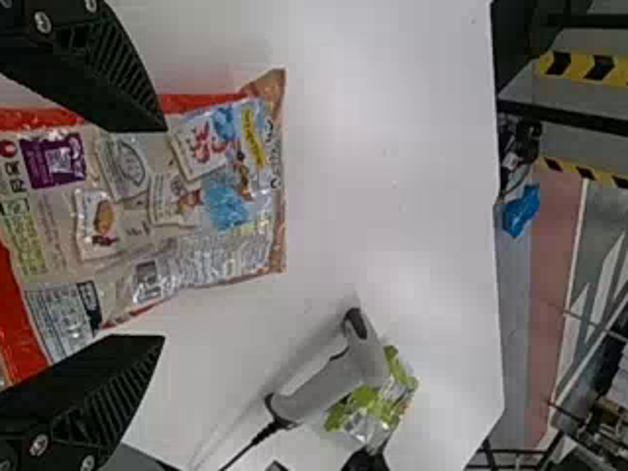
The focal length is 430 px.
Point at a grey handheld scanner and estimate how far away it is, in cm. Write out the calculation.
Pixel: (356, 367)
Opposite edges: (290, 427), (377, 336)
Size in the image = √((377 − 290)² + (427 − 336)²) = 126 px
True size ≈ 14.2 cm
Depth = focal length × true size / size in the image = 430 × 14.2 / 126 = 48.5 cm
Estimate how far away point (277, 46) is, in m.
0.333
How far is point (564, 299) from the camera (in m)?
4.732
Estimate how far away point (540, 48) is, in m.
2.120
